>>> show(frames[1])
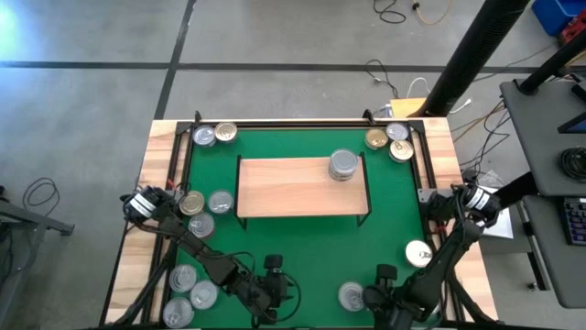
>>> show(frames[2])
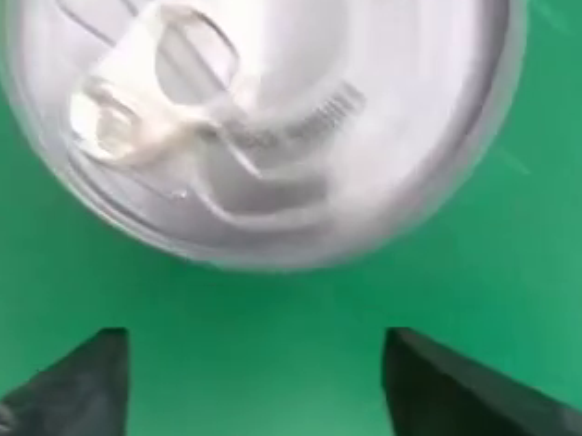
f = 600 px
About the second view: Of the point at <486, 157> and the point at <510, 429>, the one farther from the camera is the point at <486, 157>.
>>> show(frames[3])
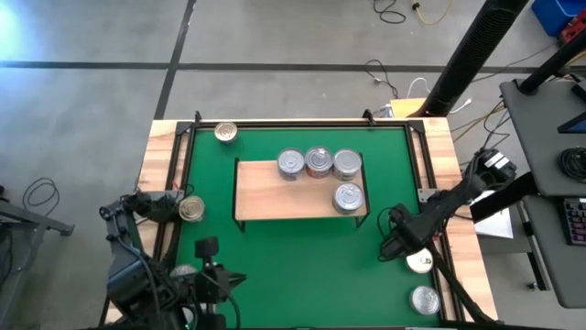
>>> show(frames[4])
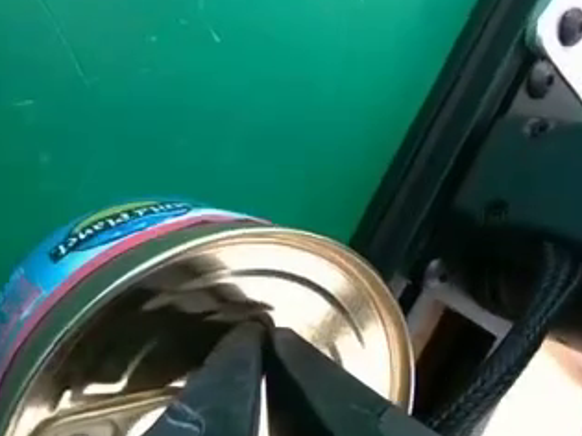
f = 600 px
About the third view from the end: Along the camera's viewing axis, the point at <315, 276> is 5.5 in out.
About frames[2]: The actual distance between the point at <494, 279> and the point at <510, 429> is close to 2.9 in.
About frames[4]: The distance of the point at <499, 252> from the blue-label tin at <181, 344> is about 3.8 in.
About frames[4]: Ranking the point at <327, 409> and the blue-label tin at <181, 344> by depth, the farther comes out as the blue-label tin at <181, 344>.
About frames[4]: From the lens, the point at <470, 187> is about 6.2 in away.
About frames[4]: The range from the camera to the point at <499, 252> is 6.3 in.
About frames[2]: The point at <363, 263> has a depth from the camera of 5.5 in.
